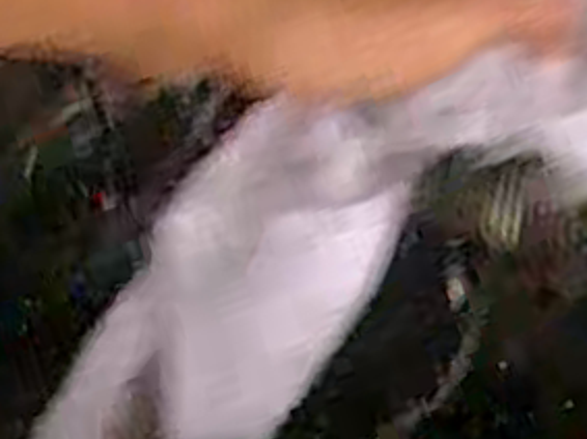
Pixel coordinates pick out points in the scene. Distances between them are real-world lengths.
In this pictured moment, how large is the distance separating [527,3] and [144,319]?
0.557 ft

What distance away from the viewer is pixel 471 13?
31.3 centimetres

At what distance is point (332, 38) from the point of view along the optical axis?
0.31 metres

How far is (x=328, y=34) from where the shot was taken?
1.020 ft

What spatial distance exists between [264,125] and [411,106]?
1.65 inches

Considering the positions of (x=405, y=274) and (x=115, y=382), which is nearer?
(x=115, y=382)

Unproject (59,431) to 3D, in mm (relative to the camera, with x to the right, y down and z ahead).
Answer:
(-76, 69, 453)

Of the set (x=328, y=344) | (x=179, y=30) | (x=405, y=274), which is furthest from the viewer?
(x=405, y=274)

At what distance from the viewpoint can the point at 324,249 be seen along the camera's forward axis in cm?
42.5

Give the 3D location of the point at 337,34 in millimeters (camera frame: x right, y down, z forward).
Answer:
(9, -41, 311)

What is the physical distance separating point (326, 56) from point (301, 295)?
130 mm

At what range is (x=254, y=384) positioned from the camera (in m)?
0.44

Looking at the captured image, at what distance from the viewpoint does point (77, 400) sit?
446mm

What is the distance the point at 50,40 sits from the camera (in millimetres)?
322

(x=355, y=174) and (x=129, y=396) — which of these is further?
(x=129, y=396)

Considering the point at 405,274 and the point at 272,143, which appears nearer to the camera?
the point at 272,143

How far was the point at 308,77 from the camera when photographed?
324 mm

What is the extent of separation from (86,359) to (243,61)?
0.15 m

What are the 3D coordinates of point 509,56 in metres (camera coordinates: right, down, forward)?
(0.053, -0.040, 0.356)

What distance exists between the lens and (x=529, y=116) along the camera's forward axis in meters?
0.37

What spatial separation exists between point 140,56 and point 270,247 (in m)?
0.12

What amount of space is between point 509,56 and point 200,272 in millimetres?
118

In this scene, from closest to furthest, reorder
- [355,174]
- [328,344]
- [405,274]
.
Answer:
[355,174], [328,344], [405,274]
